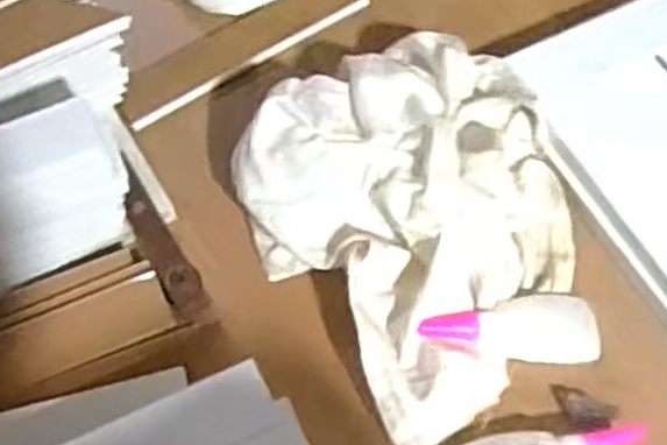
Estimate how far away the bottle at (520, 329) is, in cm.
49.2
